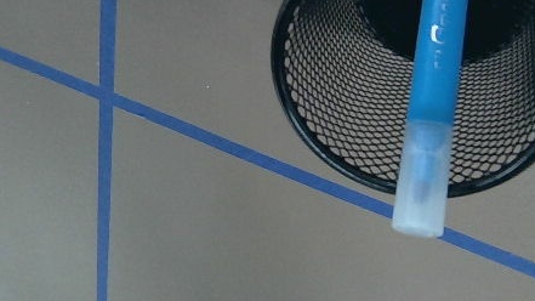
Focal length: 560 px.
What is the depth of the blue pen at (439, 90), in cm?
18.7
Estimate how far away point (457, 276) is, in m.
0.33
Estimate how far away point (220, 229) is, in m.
0.38
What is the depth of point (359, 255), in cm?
35.1
